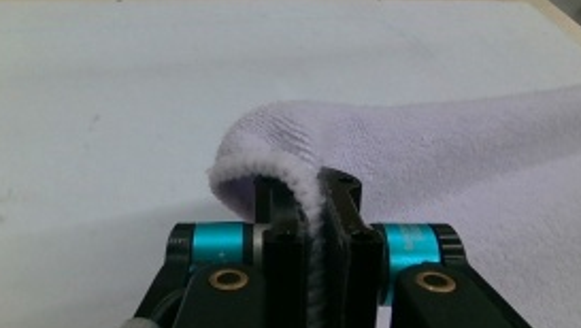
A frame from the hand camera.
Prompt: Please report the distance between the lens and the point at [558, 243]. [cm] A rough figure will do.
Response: The depth of the point at [558, 243] is 22 cm.

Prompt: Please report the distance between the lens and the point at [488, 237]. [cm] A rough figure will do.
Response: The depth of the point at [488, 237] is 20 cm.

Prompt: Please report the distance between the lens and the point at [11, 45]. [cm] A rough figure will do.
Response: The depth of the point at [11, 45] is 22 cm.

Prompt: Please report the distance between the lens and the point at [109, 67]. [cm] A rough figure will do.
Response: The depth of the point at [109, 67] is 23 cm.

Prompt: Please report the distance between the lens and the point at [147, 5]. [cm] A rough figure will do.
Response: The depth of the point at [147, 5] is 27 cm.

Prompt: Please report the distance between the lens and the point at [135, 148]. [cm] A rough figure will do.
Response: The depth of the point at [135, 148] is 20 cm.

